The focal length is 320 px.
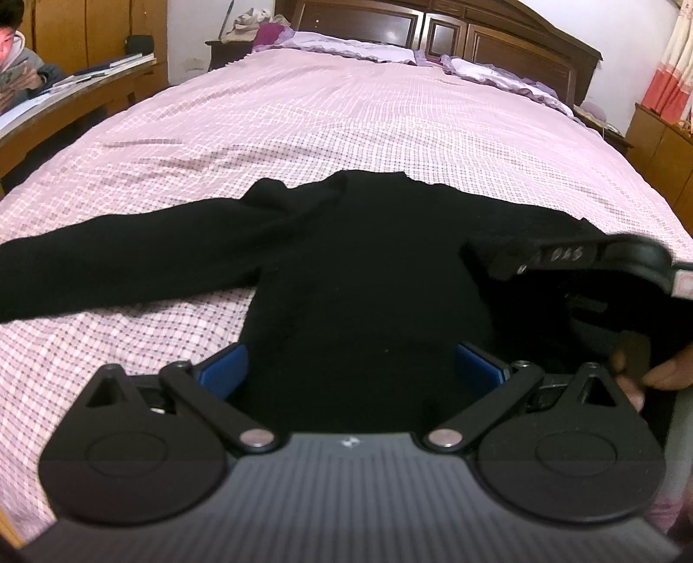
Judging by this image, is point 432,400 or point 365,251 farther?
point 365,251

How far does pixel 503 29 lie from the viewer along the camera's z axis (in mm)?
1443

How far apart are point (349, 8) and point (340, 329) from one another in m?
2.072

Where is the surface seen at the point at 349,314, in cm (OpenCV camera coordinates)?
(-0.1, 3.1, 21.4)

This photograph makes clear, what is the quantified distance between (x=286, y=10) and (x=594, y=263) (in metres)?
2.260

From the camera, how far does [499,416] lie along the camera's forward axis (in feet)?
0.220

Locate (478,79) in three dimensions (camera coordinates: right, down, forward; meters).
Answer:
(0.586, -0.864, 1.209)

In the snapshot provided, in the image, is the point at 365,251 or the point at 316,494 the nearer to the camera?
the point at 316,494

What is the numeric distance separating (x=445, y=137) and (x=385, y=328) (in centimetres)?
37.1

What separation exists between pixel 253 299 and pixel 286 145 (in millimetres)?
246

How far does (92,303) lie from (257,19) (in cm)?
202.2

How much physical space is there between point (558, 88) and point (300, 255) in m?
2.211

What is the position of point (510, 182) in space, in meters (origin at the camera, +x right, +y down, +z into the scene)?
(0.223, -0.119, 0.402)

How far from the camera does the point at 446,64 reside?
4.415 feet

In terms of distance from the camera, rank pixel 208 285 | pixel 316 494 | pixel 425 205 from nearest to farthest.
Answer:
1. pixel 316 494
2. pixel 208 285
3. pixel 425 205

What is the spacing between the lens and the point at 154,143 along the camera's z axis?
1.286 ft

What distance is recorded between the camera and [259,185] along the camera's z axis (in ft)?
0.965

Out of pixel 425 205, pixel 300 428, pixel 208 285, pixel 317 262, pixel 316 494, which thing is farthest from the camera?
pixel 425 205

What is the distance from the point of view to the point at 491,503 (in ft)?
0.137

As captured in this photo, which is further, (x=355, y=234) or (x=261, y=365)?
(x=355, y=234)

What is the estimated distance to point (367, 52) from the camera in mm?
1272

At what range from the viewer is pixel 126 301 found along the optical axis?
191 mm

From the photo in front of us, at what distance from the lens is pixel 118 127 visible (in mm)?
437
